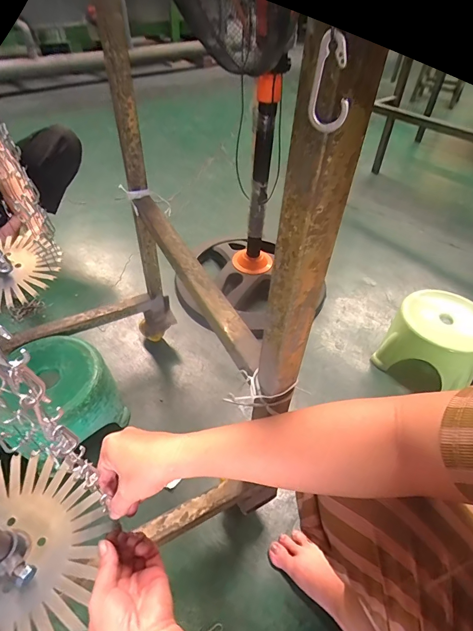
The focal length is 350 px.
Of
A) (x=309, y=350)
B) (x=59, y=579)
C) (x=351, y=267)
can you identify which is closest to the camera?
(x=59, y=579)

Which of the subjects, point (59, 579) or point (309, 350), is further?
point (309, 350)

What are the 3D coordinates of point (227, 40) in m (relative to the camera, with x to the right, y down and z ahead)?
(-0.018, -0.558, 0.720)

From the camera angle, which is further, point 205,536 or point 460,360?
point 460,360

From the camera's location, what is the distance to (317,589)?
1.855 ft

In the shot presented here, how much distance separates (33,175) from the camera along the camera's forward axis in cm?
96.7

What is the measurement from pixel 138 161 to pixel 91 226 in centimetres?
84.0

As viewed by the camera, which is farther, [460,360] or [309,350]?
[309,350]

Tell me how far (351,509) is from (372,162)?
169.6cm

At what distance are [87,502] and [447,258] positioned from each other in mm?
1322

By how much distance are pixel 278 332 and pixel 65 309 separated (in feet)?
2.947

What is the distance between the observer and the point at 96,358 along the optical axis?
710mm

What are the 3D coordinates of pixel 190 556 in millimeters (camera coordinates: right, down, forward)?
(-80, 420, 617)

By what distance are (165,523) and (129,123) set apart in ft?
1.988

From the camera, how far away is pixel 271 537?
2.109ft

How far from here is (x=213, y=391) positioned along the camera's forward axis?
2.763 ft

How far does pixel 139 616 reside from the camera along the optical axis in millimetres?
309

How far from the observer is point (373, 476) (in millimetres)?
295

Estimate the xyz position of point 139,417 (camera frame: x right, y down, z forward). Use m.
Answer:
(-0.219, 0.231, 0.801)

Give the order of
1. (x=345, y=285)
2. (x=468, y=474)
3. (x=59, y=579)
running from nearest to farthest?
(x=468, y=474)
(x=59, y=579)
(x=345, y=285)

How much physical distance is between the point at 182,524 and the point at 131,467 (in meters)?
0.234

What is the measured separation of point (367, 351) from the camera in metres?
0.973

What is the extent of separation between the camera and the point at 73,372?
0.683 metres
